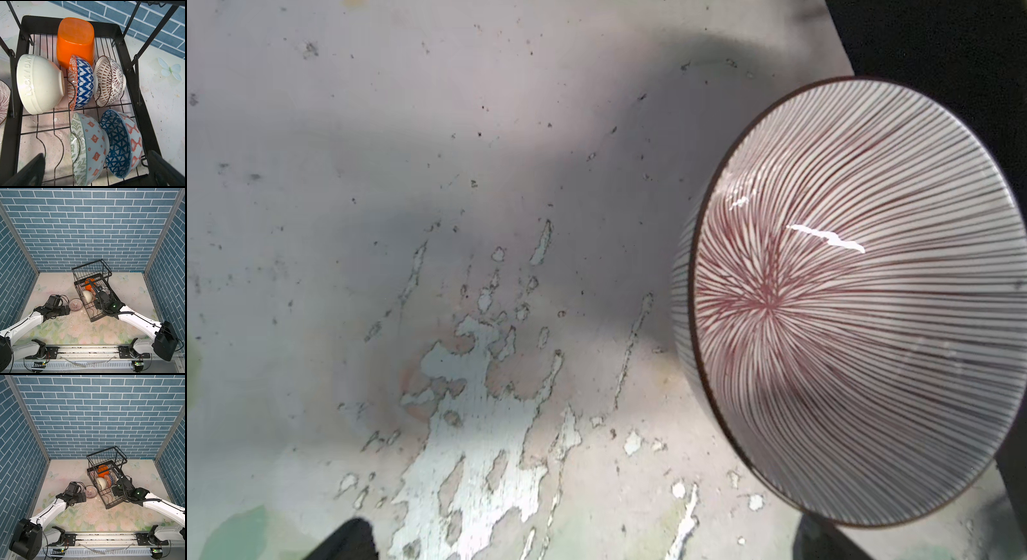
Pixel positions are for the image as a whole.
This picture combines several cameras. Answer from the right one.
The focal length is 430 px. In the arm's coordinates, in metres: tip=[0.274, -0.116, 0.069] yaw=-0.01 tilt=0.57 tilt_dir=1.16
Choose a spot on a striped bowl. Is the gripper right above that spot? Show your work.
Striped bowl: at (860, 296)
Where the gripper would land: (532, 447)
Offset right in the image ≈ 0.117 m
Offset up in the image ≈ 0.050 m
Image right, in the arm's axes = (cos(yaw), sin(yaw)) = (cos(-0.01), sin(-0.01)) = (1.000, -0.010)
Image up, in the arm's axes = (-sin(yaw), cos(yaw)) = (0.010, 1.000)
Move = offset right × image right + offset up × image up = 0.117 × (1.000, -0.010) + 0.050 × (0.010, 1.000) = (0.118, 0.049) m
Goal = tip + move = (0.274, -0.116) + (0.118, 0.049) = (0.392, -0.067) m
Length of the move = √(0.118² + 0.049²) = 0.128 m
Lined up (within 0.02 m)? 0.128 ≥ 0.02, so no
